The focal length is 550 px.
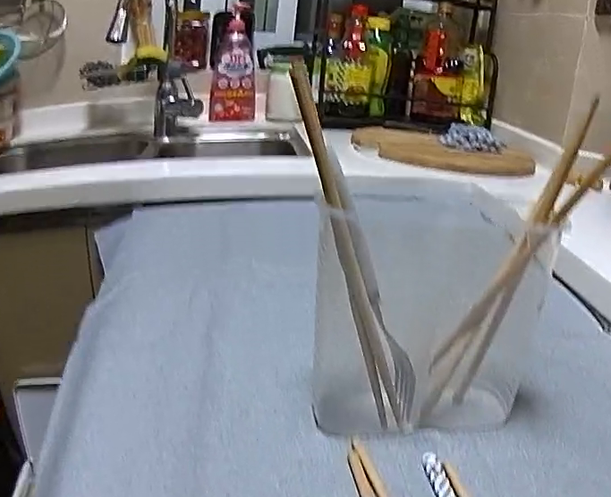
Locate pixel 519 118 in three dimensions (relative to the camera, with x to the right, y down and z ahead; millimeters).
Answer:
(447, -300, 1115)

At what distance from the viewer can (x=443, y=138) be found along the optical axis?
1.06 metres

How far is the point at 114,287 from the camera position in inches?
21.97

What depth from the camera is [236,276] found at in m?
0.58

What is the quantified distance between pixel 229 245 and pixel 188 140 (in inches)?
24.17

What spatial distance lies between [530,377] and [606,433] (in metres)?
0.08

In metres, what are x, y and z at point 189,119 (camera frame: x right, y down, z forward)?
(-0.273, -0.307, 1.248)

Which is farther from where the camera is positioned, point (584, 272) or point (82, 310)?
point (82, 310)

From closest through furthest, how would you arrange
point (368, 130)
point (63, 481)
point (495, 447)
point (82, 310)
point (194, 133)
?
1. point (63, 481)
2. point (495, 447)
3. point (82, 310)
4. point (368, 130)
5. point (194, 133)

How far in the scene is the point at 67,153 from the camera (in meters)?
1.08

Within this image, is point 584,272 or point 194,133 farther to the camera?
point 194,133

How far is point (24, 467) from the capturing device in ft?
2.87

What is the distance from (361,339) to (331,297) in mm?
34

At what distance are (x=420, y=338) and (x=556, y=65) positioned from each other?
2.851 feet

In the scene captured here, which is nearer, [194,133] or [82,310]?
[82,310]

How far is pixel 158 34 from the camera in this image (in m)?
1.28

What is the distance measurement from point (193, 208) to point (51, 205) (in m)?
0.22

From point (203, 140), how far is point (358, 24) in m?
0.42

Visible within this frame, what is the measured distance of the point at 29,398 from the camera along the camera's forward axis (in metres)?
0.86

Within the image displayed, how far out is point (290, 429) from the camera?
35.4cm

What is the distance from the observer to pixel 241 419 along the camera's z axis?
36.2 centimetres

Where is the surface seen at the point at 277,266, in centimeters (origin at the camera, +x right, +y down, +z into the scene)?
(-3.0, 1.9, 60.3)

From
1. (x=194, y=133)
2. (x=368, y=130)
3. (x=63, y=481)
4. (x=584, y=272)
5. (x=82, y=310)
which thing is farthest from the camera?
(x=194, y=133)
